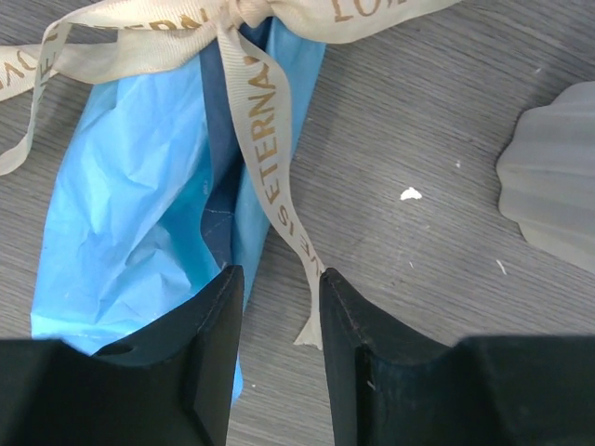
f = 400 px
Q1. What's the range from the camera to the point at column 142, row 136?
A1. approximately 14.4 centimetres

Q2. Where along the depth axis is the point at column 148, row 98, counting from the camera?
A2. approximately 13.8 centimetres

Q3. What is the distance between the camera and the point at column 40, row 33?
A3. approximately 18.0 centimetres

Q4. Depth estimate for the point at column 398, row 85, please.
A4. approximately 19.2 centimetres

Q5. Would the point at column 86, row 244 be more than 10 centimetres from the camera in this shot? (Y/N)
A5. Y

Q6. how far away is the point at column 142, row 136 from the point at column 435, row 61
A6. approximately 13.6 centimetres

